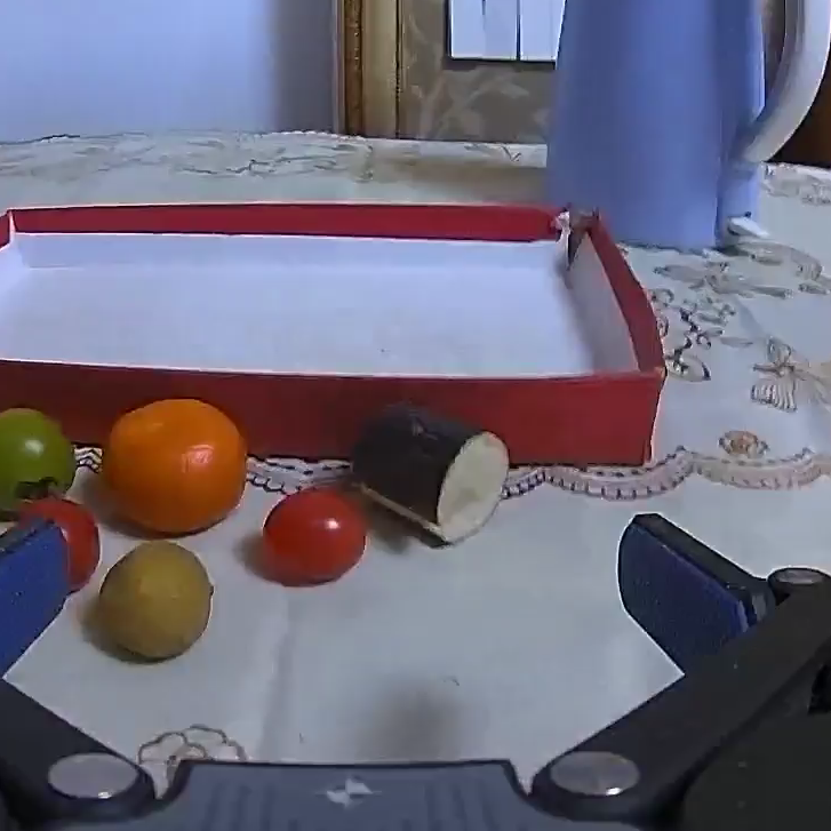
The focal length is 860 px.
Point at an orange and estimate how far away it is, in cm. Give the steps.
Position in the image: (173, 463)
Opposite edges: (102, 467), (245, 467)
Span in the image = 245 - 102 = 143 px
Actual span ~ 4.2 cm
Depth = focal length * actual span / span in the image = 860 * 4.2 / 143 = 25.3 cm
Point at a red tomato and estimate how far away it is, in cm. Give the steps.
Position in the image: (312, 529)
Opposite edges: (263, 536), (366, 536)
Span in the image = 366 - 263 = 103 px
Actual span ~ 2.8 cm
Depth = focal length * actual span / span in the image = 860 * 2.8 / 103 = 23.4 cm
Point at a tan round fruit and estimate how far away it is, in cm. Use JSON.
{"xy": [154, 602], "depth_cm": 19.1}
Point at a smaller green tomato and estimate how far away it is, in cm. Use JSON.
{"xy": [21, 457], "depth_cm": 24.5}
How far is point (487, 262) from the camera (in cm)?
44.1
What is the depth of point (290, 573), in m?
0.230
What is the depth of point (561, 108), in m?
0.528
